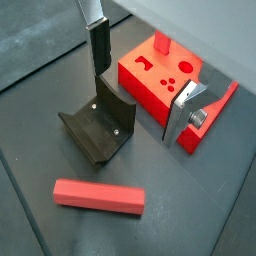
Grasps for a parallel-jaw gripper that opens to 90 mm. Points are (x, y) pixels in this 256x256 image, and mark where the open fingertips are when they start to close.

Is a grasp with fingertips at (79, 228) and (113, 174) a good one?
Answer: Yes

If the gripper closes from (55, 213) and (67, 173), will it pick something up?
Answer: No

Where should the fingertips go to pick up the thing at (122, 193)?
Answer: [[97, 219], [102, 181]]

